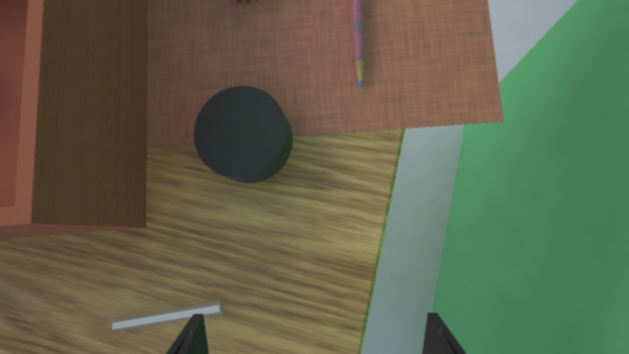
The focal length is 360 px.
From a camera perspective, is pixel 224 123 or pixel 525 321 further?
pixel 525 321

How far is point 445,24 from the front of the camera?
0.217 meters

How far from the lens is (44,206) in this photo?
0.146 m

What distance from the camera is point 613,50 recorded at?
1.379ft

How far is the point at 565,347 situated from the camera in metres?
0.396

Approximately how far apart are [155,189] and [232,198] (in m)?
0.049

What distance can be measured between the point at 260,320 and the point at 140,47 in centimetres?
18.1

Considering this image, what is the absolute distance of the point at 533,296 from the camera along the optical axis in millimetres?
485

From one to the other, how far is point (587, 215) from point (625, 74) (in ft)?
0.518

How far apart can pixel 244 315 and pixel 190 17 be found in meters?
0.189

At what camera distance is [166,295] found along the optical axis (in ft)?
0.688

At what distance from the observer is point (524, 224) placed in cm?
55.4

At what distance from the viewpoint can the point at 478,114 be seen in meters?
0.206

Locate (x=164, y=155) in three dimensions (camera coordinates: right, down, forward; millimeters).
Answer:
(-92, -13, 224)

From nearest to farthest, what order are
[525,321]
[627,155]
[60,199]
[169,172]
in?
[60,199] < [169,172] < [627,155] < [525,321]

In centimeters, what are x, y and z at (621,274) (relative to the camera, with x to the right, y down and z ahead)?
(28.6, 9.1, 33.7)

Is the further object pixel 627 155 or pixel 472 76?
pixel 627 155
